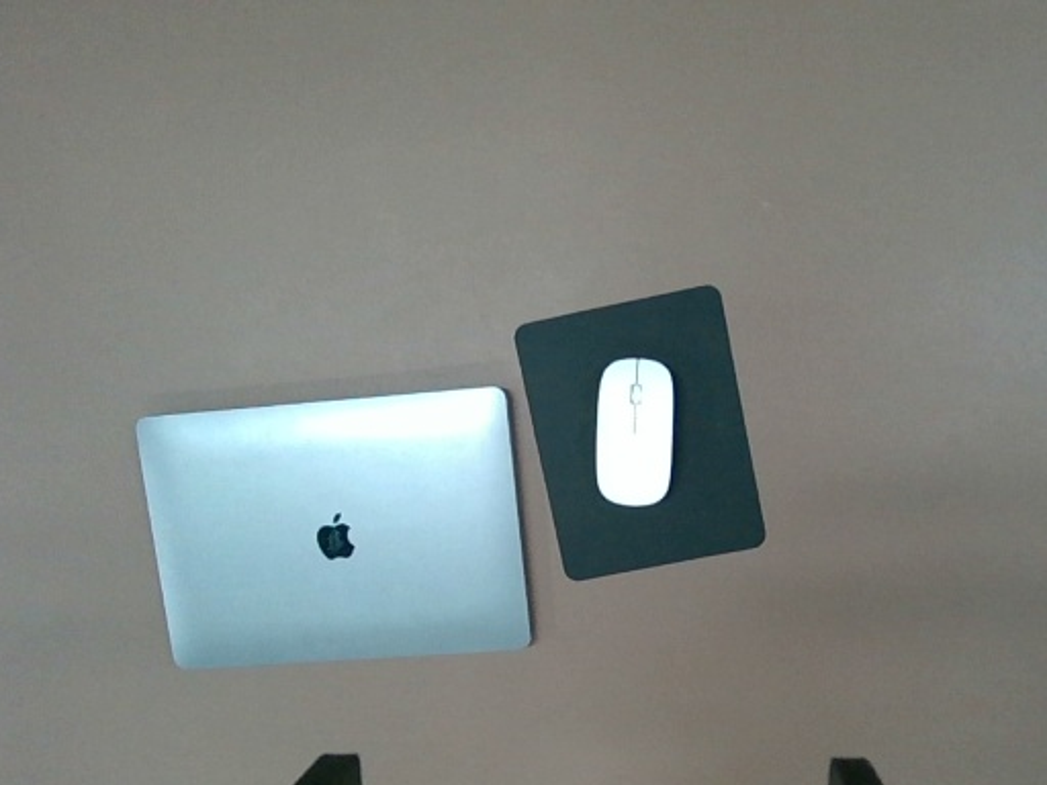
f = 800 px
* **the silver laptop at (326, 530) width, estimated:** 8 inches
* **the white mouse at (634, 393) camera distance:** 24 inches
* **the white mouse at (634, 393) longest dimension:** 4 inches
